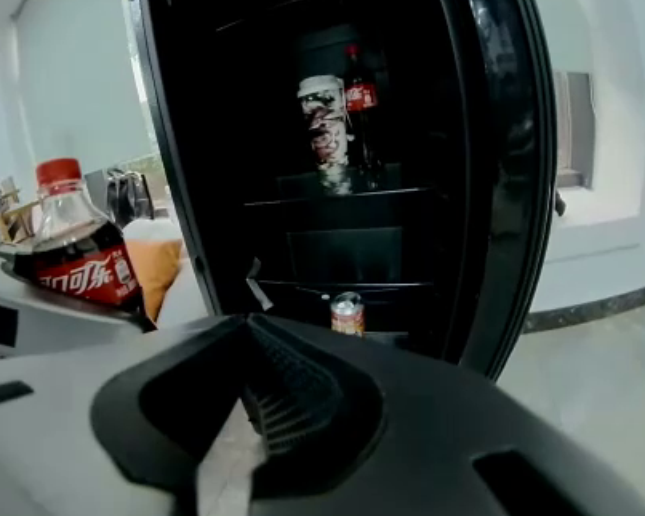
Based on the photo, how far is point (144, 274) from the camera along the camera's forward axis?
0.513 m

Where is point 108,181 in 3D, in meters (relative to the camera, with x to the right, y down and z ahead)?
(-1.085, -0.350, 0.875)

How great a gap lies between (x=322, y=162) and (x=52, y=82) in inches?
77.64

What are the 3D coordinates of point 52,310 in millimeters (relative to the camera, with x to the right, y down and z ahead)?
(-111, 31, 65)

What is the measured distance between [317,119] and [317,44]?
17.6cm

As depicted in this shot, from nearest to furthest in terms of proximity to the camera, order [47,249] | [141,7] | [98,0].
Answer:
[47,249] → [141,7] → [98,0]

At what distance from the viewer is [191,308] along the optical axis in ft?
1.650

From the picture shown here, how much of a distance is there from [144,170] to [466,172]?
54.59 inches

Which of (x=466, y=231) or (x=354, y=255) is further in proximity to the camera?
(x=354, y=255)

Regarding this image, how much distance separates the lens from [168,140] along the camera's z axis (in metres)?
0.231

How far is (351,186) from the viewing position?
48.9 cm

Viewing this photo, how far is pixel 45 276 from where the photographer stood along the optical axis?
7.4 cm

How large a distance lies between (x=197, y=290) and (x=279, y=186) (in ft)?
1.049

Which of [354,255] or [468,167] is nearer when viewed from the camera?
[468,167]

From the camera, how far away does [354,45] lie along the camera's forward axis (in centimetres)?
36.7

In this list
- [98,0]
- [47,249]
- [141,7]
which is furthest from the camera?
[98,0]

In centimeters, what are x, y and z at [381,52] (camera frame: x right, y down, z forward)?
(13.9, -37.9, 36.9)

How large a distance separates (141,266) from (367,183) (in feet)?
1.932

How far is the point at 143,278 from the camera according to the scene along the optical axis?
50.7 cm

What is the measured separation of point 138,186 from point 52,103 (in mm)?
1091

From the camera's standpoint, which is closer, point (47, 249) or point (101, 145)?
point (47, 249)

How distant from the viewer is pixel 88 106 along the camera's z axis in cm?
74.5

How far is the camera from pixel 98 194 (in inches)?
39.55
